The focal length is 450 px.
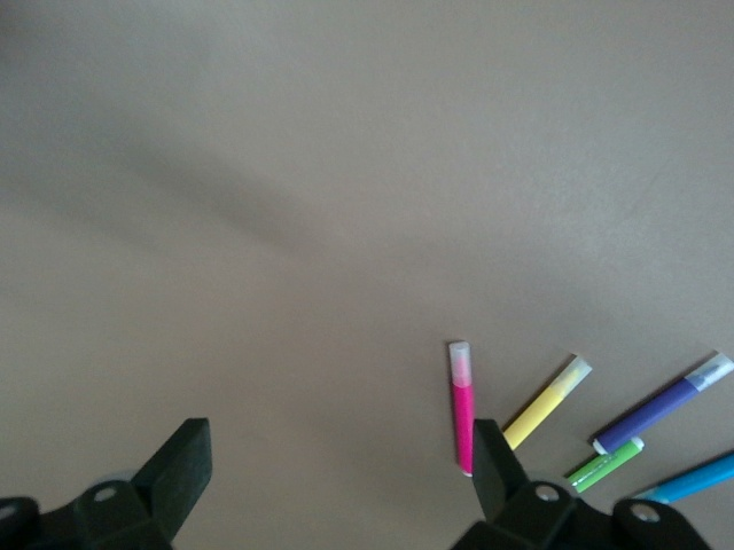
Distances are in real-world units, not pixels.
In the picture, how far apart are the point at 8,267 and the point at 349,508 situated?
0.356 metres

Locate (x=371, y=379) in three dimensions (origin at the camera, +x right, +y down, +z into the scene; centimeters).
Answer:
(0.1, 8.5, 37.6)

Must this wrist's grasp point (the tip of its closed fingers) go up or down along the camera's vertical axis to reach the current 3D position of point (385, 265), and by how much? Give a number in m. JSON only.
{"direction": "up", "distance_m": 0.073}

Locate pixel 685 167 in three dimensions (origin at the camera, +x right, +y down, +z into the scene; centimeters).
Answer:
(22.8, -8.1, 31.8)

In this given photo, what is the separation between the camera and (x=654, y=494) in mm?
410

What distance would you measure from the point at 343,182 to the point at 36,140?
21.7cm

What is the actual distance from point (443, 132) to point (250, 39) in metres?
0.142

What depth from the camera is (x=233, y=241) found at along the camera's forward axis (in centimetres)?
33.4

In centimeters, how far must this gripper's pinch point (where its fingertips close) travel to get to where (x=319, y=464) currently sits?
26.8

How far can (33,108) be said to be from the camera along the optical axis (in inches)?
11.87

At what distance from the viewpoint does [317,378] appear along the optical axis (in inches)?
14.80

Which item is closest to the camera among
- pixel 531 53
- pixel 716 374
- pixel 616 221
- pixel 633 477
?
pixel 531 53

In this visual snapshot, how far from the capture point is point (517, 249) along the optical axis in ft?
1.110

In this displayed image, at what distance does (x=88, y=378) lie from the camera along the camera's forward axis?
374 millimetres

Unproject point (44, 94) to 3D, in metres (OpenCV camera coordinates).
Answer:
(-0.221, -0.126, 0.298)

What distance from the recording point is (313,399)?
383mm

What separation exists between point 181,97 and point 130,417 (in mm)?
273

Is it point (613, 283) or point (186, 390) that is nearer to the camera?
point (613, 283)

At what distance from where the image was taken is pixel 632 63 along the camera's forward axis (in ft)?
0.967

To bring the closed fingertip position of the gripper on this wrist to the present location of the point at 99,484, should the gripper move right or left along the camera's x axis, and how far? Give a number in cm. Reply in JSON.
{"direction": "left", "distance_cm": 5.6}

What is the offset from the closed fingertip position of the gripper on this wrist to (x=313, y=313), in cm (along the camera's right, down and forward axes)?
(-3.5, -3.6, 19.1)

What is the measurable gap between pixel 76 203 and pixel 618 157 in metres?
0.395

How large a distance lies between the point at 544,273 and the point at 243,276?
0.233 meters

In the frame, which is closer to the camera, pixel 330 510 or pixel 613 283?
pixel 613 283

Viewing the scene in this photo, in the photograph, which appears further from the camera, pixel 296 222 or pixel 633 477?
pixel 633 477

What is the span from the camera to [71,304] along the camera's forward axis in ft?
1.150

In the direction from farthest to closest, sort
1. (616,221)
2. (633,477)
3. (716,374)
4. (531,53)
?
1. (633,477)
2. (716,374)
3. (616,221)
4. (531,53)
